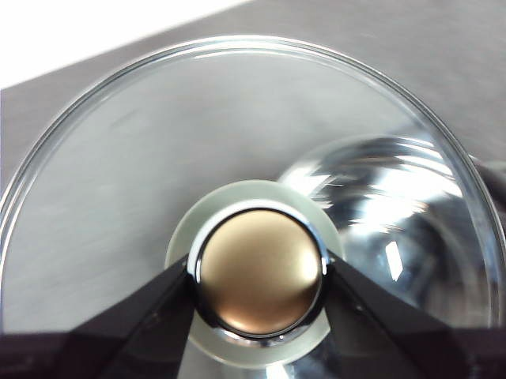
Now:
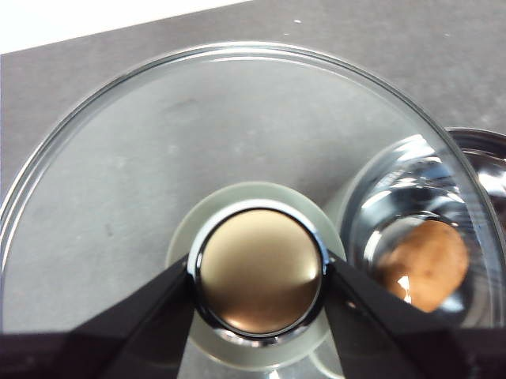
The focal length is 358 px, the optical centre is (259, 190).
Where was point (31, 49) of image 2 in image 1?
out of view
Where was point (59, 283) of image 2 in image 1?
hidden
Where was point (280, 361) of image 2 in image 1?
moved
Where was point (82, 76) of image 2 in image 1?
[18, 123]
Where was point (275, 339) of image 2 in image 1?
moved
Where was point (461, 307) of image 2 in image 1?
hidden
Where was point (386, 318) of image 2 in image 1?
on the gripper
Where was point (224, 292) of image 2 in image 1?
moved
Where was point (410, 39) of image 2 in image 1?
[342, 46]
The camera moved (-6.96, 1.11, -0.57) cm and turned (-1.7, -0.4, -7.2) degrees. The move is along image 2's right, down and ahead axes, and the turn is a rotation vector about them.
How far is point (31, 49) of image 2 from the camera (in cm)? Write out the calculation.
In image 1: out of view, so can't triangulate
Depth ≈ 52.1 cm
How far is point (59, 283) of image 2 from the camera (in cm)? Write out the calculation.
In image 1: hidden, so can't triangulate
Depth ≈ 41.3 cm
